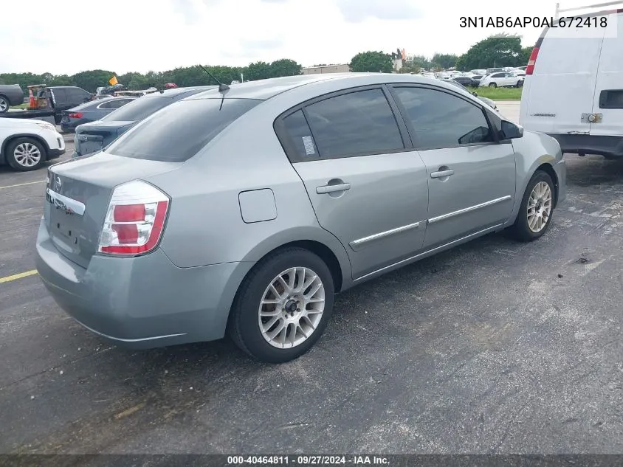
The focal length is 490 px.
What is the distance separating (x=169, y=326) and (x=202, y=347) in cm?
70

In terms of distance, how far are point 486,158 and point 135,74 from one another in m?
78.3

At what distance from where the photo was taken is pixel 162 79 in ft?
206

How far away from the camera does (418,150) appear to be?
357 centimetres

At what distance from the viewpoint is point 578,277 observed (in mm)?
4014

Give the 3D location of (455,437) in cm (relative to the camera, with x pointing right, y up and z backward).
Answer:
(67, -96, -231)

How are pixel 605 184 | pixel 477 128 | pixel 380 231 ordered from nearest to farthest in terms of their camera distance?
pixel 380 231, pixel 477 128, pixel 605 184

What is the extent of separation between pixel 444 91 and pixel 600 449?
276 centimetres

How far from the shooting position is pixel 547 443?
2.25 m

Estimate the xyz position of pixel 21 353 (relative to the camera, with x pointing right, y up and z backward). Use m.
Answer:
(-1.88, -0.78, -3.21)

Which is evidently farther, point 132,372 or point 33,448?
point 132,372

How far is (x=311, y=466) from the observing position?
219 centimetres

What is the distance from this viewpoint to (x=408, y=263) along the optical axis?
3.73m

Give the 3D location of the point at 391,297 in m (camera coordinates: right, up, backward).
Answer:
(0.62, -0.50, -3.82)

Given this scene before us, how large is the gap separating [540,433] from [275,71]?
178ft

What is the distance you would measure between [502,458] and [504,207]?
2617 mm

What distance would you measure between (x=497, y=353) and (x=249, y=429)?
155 cm

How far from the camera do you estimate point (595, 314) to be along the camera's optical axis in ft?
11.1

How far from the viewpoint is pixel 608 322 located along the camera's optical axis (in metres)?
3.28

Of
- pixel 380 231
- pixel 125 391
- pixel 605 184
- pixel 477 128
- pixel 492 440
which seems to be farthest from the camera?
pixel 605 184

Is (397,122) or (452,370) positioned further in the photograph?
(397,122)

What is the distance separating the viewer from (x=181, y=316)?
2.57 m
